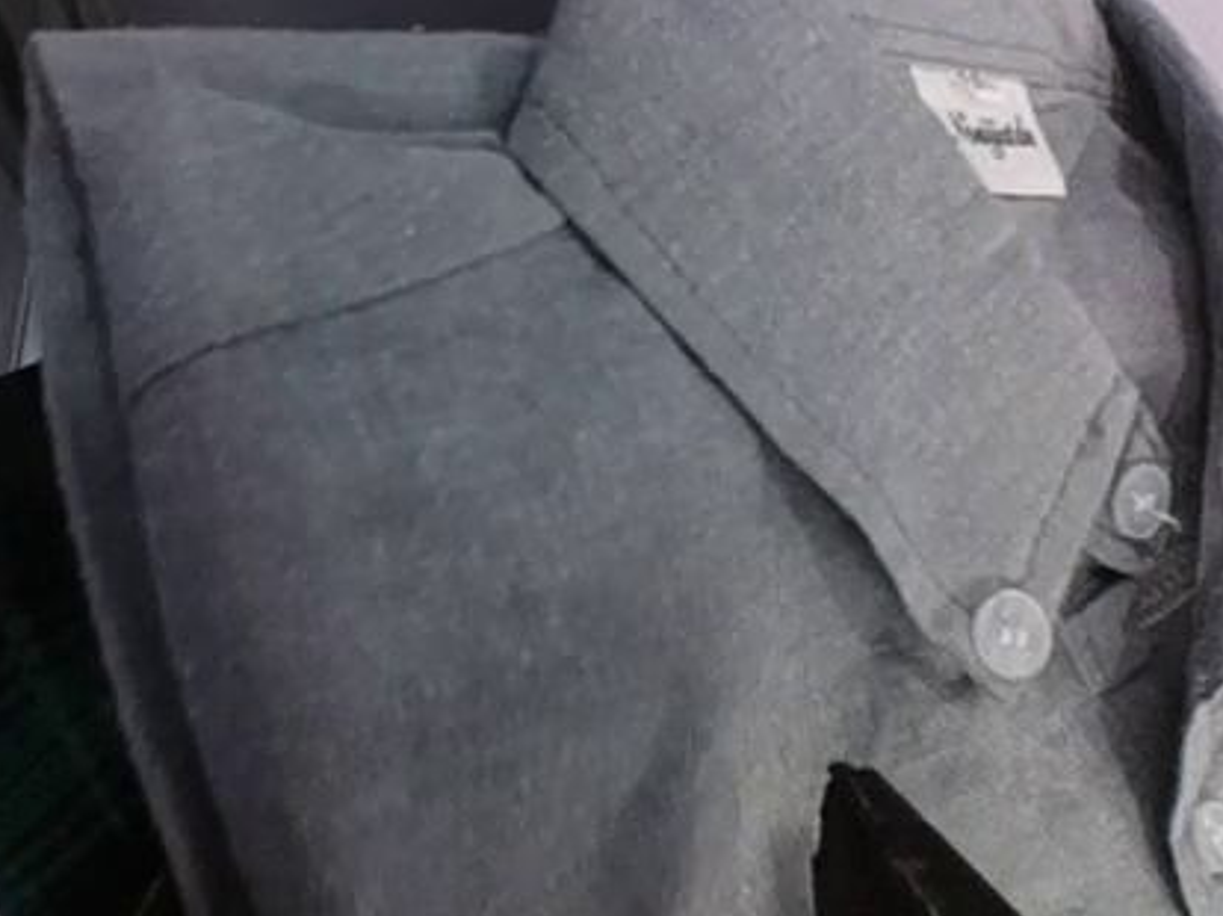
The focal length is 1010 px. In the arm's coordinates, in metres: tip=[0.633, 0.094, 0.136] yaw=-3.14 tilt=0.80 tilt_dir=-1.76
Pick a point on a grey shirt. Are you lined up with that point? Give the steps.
Grey shirt: at (592, 435)
Spot straight below the gripper: (538, 821)
Gap right in the image ≈ 0.007 m
Gap up in the image ≈ 0.042 m
Image right, in the arm's axes = (cos(yaw), sin(yaw)) = (cos(-3.14), sin(-3.14)) = (-1.000, -0.002)
Image up, in the arm's axes = (-sin(yaw), cos(yaw)) = (0.002, -1.000)
Move = gap right × image right + gap up × image up = 0.007 × (-1.000, -0.002) + 0.042 × (0.002, -1.000) = (-0.007, -0.042) m
New position = tip + move = (0.633, 0.094) + (-0.007, -0.042) = (0.626, 0.052) m
Distance to move = √((-0.007)² + (-0.042)²) = 0.043 m
Lined up (within 0.02 m)? 0.043 ≥ 0.02, so no
